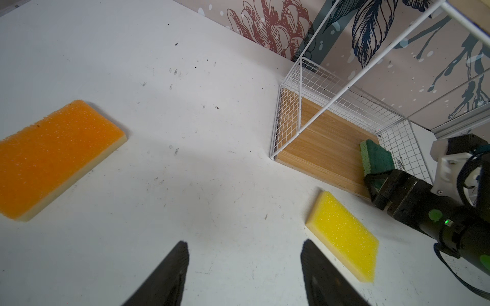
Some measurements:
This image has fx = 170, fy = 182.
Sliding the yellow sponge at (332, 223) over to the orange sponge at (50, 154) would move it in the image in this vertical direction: up.
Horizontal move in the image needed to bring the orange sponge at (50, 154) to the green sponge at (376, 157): right.
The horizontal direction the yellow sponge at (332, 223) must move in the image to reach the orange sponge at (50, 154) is left.
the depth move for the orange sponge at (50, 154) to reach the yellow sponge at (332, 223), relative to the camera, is farther
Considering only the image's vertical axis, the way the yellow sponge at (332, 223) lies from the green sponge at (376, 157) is down.
